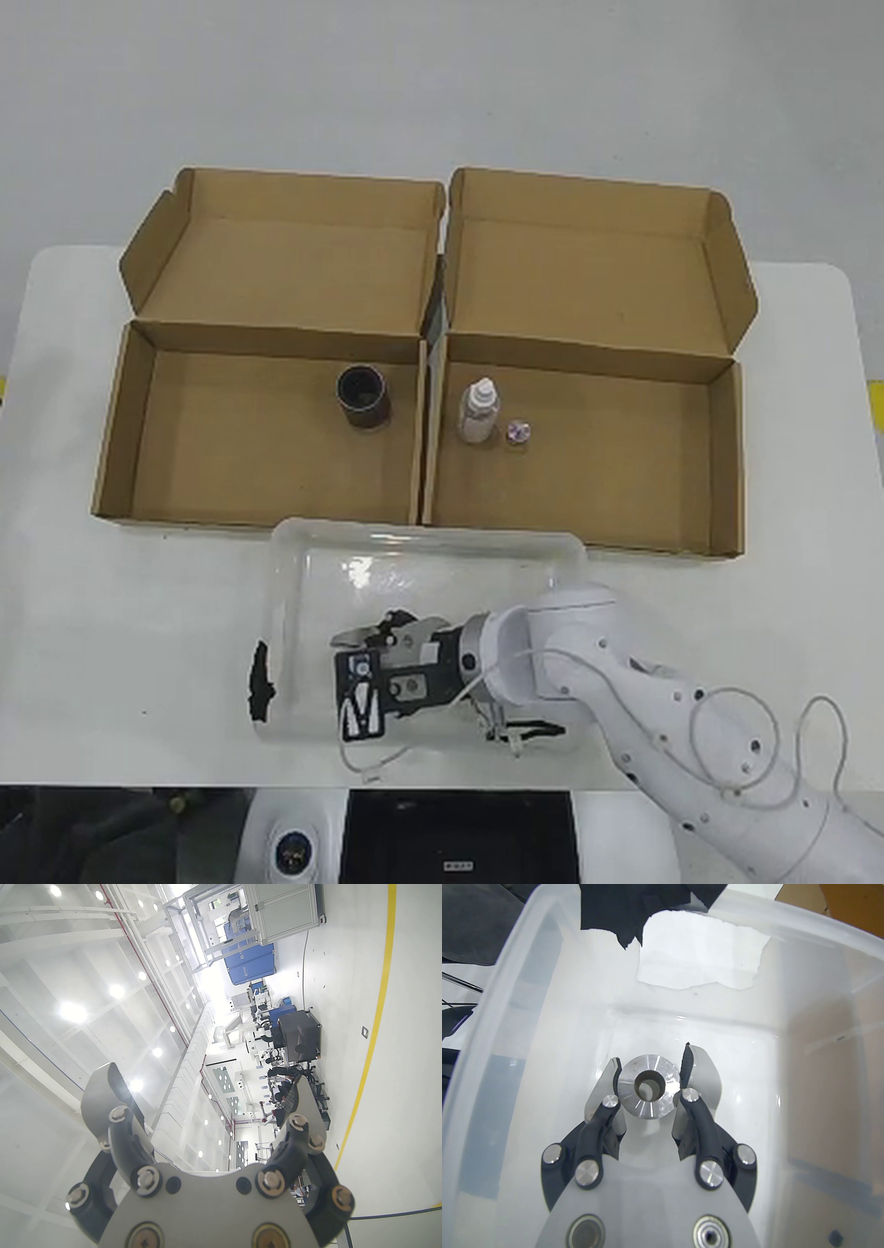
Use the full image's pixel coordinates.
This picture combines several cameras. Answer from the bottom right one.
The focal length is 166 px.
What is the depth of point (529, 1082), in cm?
7.9
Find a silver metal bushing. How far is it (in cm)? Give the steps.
Pixel: (635, 1096)
Edge pixels: (638, 1117), (657, 1055)
Apparent span = √((657 − 638)² + (1117 − 1055)²) = 65 px
Real span ≈ 3.9 cm
Distance from the camera = focal length × real span ÷ apparent span = 166 × 3.9 ÷ 65 = 10.0 cm
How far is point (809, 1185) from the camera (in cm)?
10.6
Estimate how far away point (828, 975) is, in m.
0.090
